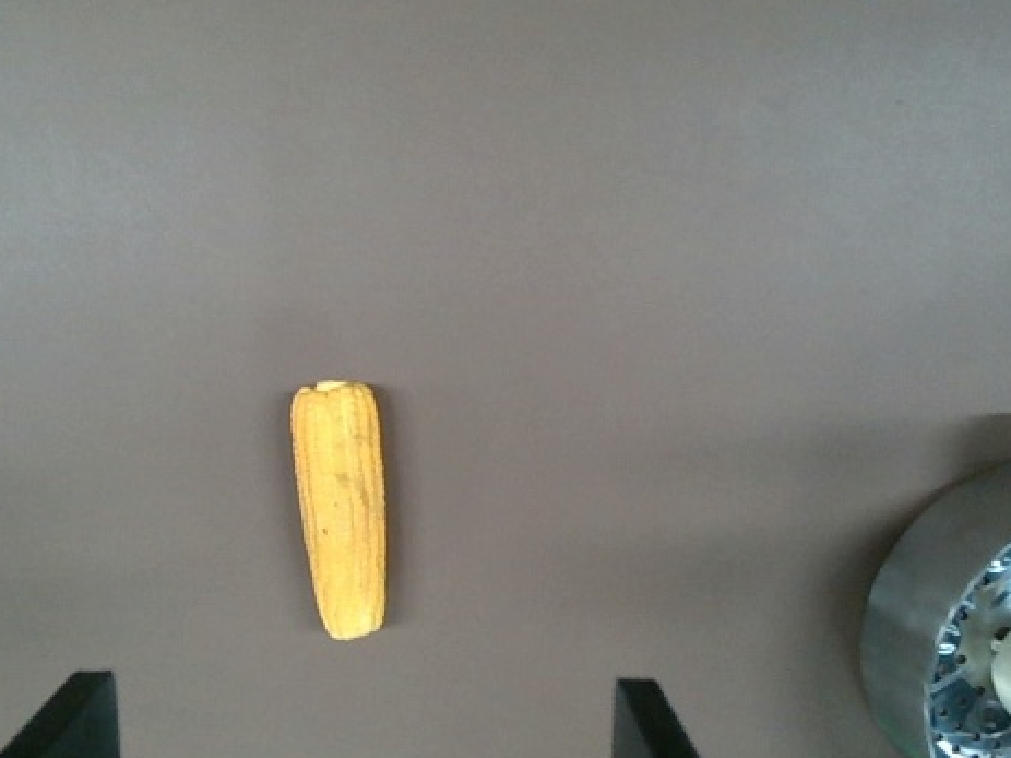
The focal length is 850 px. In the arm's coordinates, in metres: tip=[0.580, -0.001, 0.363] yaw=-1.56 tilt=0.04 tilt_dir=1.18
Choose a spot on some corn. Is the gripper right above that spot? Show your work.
Corn: pixel (339, 464)
Going straight down, the gripper lands at: (426, 427)
Offset right in the image ≈ -0.048 m
Offset up in the image ≈ -0.014 m
Image right, in the arm's axes = (cos(yaw), sin(yaw)) = (cos(-1.56), sin(-1.56)) = (0.011, -1.000)
Image up, in the arm's axes = (-sin(yaw), cos(yaw)) = (1.000, 0.011)
Move = offset right × image right + offset up × image up = -0.048 × (0.011, -1.000) + (-0.014) × (1.000, 0.011) = (-0.015, 0.048) m
Goal = tip + move = (0.580, -0.001) + (-0.015, 0.048) = (0.565, 0.047) m
Length of the move = √((-0.015)² + 0.048²) = 0.050 m
Lined up (within 0.02 m)? 0.050 ≥ 0.02, so no
